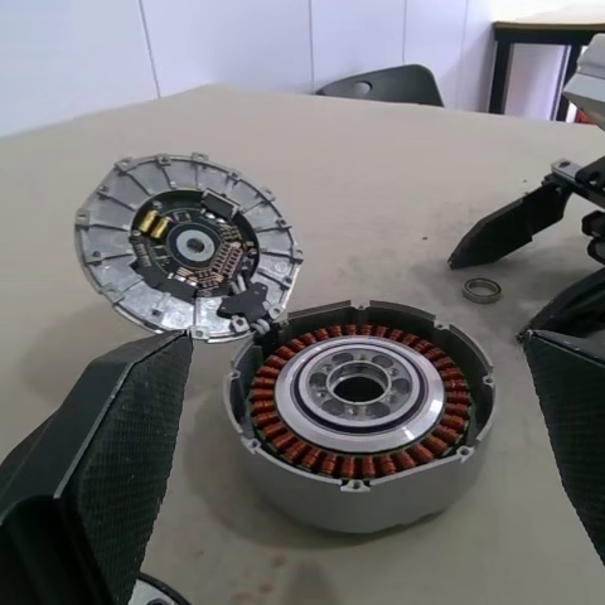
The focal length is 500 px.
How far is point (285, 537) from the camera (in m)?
0.15
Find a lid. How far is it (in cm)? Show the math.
Position in the image: (190, 248)
Opposite edges: (92, 195), (286, 302)
Apparent size = sqrt((286 - 92)**2 + (302 - 195)**2) = 222 px
Actual size ~ 7.5 cm
Depth = focal length * actual size / apparent size = 500 * 7.5 / 222 = 16.9 cm
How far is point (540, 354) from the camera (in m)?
0.10
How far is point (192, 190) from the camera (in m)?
0.18
